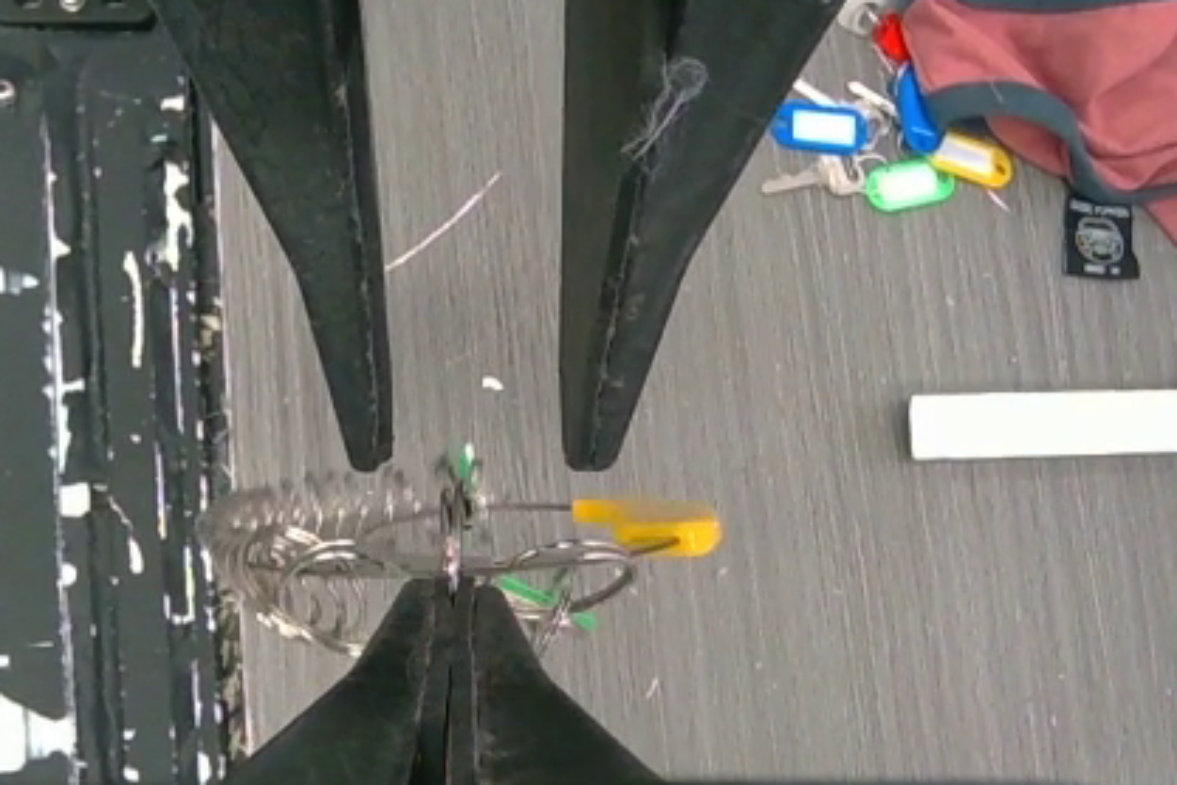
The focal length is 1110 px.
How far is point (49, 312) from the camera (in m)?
0.462
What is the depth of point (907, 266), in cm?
53.0
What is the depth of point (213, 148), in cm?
48.3
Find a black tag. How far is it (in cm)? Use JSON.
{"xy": [1099, 230], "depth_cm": 54.6}
